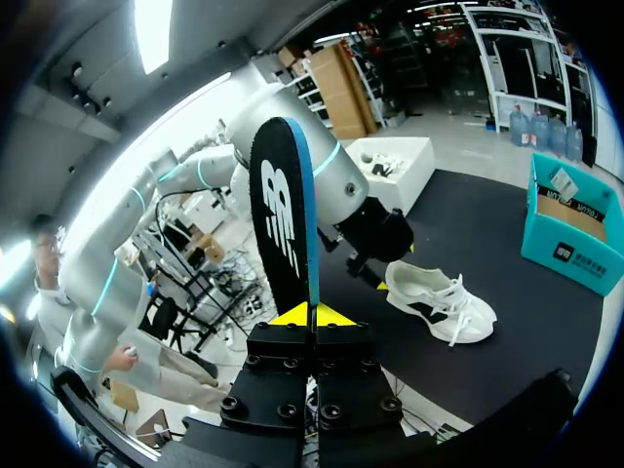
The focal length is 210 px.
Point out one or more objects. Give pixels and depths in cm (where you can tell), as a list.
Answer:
- shoe (439,305): 33.0 cm
- dark navy insole (284,219)
- shoebox (585,264)

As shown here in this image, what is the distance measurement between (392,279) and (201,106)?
16.007ft

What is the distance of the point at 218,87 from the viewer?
346.5 centimetres

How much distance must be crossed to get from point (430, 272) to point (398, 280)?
0.090 metres

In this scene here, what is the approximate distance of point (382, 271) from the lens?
549mm

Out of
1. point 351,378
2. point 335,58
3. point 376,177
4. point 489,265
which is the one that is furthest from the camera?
point 335,58

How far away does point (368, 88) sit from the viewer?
2783 millimetres

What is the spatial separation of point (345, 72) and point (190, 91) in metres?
3.230

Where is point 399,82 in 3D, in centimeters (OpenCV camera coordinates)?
(170.9, -294.6, 309.2)

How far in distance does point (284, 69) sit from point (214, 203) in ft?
12.348

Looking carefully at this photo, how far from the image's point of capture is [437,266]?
46.7 cm

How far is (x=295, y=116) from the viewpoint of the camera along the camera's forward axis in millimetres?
203

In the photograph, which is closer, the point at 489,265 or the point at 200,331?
the point at 489,265

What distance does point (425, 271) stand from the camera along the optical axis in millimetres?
393

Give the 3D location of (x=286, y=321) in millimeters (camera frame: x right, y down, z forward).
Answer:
(-13, 44, 93)

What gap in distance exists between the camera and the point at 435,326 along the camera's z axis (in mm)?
349

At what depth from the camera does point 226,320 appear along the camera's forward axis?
1.767 meters

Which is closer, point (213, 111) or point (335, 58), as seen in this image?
point (335, 58)
